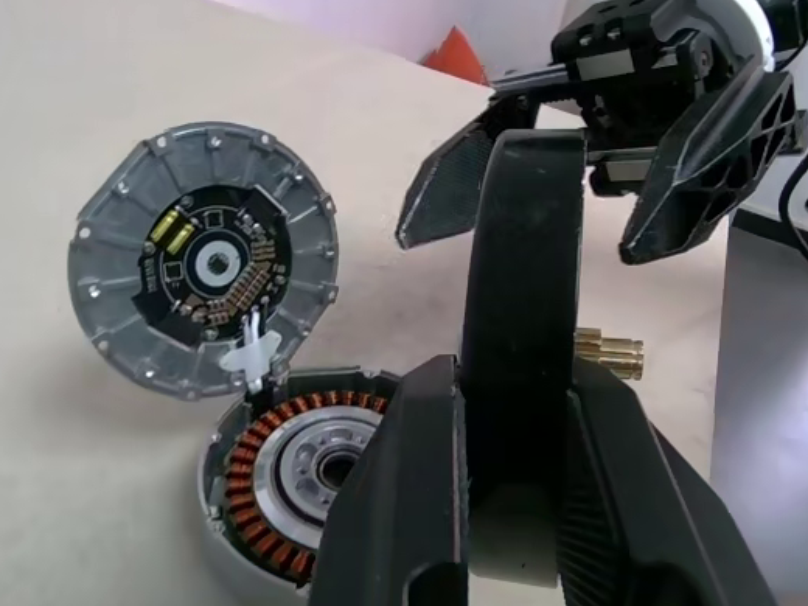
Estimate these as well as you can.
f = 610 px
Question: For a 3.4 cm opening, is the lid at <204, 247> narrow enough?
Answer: no

